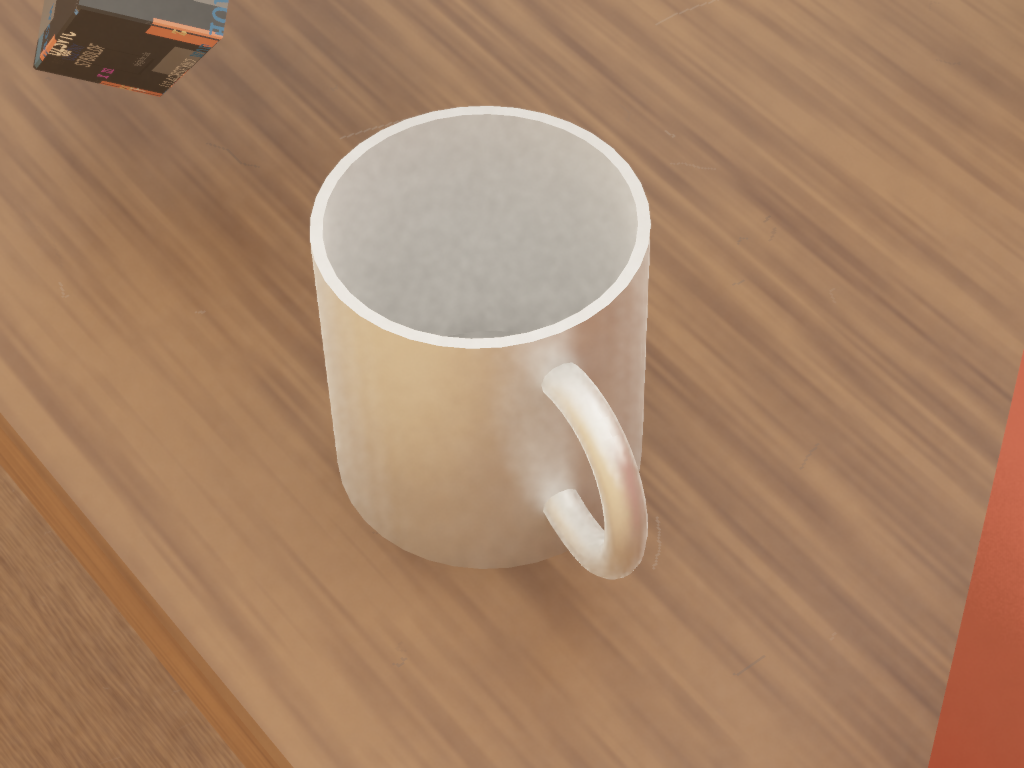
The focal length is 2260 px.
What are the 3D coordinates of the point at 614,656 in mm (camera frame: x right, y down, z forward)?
(25, 67, 556)

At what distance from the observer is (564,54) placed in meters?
0.703

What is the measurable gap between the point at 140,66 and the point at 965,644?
1.120 feet

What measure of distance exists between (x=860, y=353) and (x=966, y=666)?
0.239 metres

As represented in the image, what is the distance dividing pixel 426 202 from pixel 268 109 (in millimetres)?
126

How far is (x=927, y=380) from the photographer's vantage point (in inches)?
24.12

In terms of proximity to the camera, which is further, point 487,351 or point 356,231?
point 356,231

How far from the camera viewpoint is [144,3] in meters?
0.594

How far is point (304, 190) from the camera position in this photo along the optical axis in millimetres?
665

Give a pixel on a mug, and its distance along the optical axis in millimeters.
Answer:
[488,408], 527 millimeters

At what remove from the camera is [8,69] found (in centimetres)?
70.3

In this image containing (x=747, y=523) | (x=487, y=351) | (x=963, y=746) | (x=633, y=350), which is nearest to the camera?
(x=963, y=746)

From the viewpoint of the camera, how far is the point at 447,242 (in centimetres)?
59.4

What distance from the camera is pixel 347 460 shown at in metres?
0.575

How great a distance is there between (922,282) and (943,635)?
0.120 m

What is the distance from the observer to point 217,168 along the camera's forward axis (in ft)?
2.205

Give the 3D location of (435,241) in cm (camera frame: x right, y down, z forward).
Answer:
(-2.0, -3.7, 59.2)
